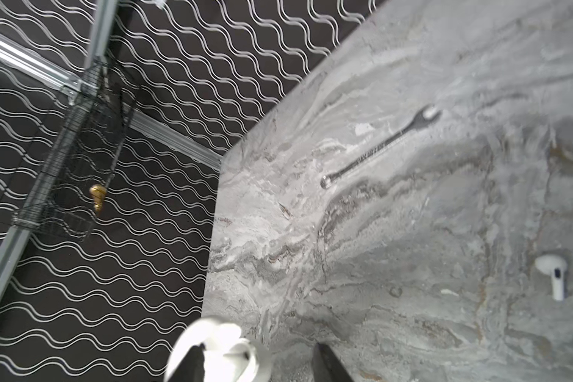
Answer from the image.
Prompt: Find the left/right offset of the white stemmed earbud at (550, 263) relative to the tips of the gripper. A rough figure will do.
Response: Roughly 0.24 meters to the right.

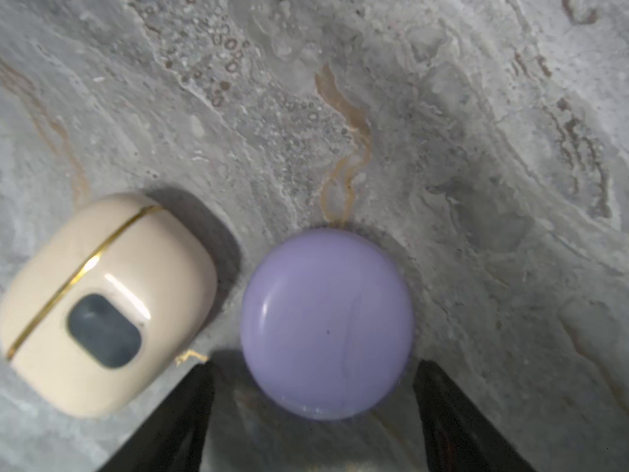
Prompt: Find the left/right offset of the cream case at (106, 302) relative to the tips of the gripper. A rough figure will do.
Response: Roughly 0.05 meters to the left.

